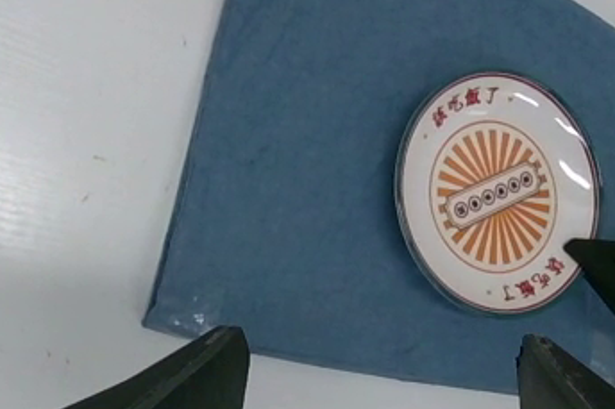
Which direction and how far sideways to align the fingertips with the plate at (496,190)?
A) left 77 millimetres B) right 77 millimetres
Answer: B
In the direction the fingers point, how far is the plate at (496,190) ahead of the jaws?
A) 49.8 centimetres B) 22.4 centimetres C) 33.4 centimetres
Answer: C
